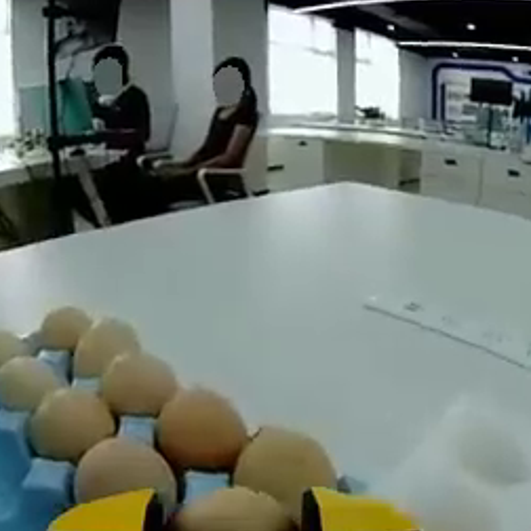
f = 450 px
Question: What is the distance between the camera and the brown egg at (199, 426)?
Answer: Estimated at 18.6 cm.

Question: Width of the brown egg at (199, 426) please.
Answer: Close to 3.9 cm.

